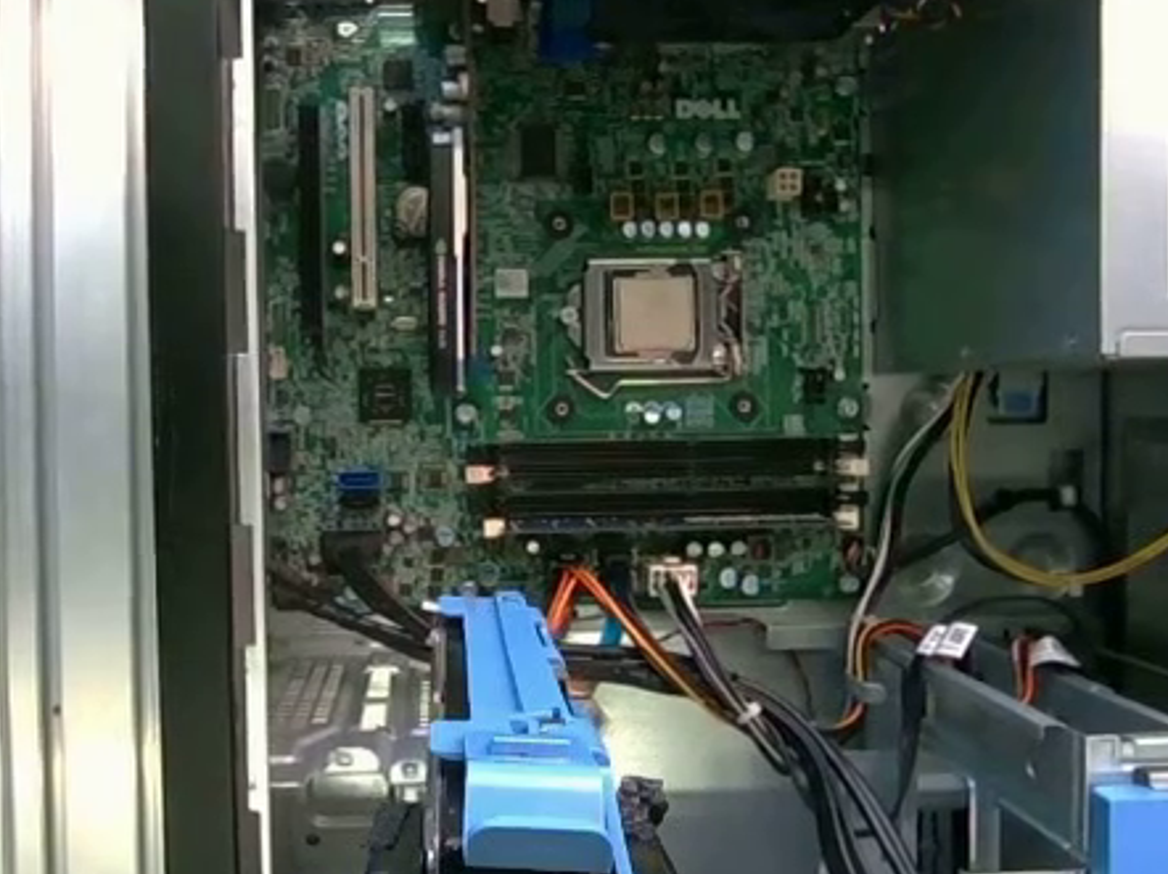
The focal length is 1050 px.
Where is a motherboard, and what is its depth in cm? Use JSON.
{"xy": [566, 323], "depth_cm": 41.8}
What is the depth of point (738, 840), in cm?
44.8
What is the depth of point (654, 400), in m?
0.42
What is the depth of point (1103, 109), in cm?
28.4
